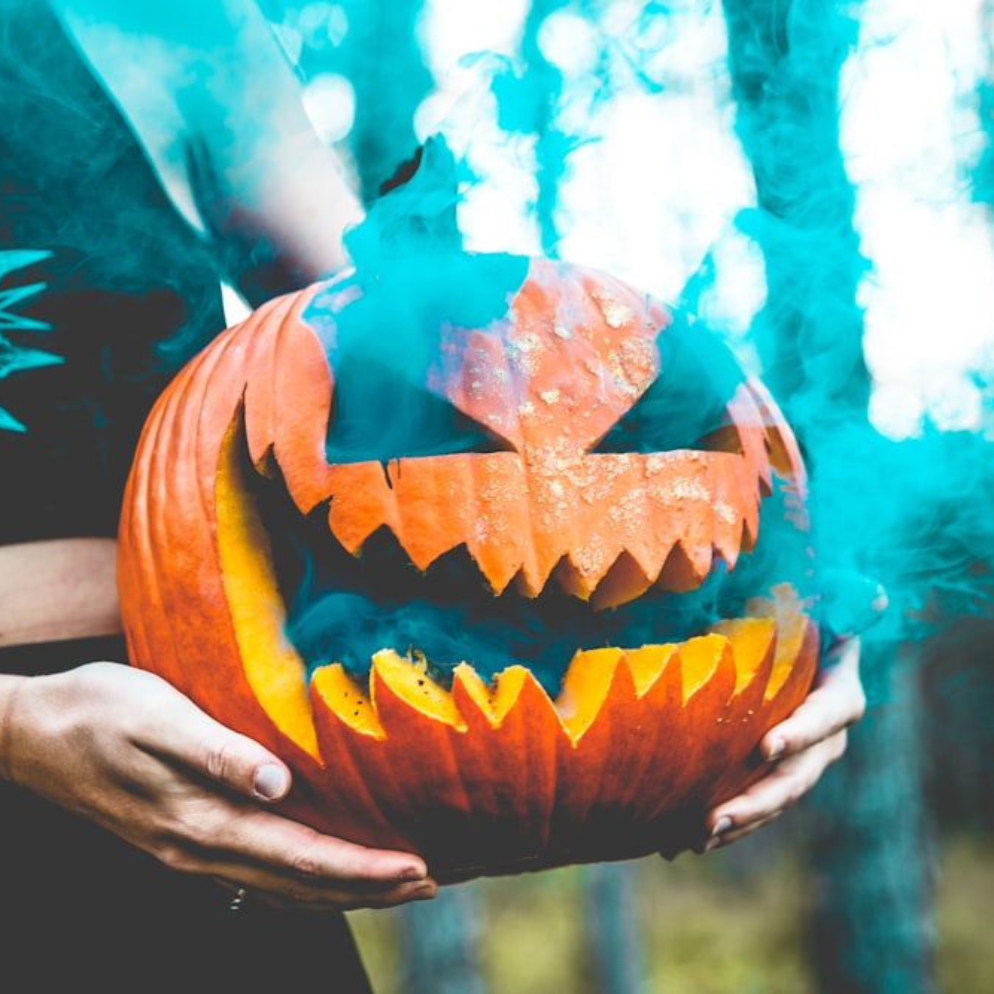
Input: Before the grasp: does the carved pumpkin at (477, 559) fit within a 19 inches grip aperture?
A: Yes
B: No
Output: A
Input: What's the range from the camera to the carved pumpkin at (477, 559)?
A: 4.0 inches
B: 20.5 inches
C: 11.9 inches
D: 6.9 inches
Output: B
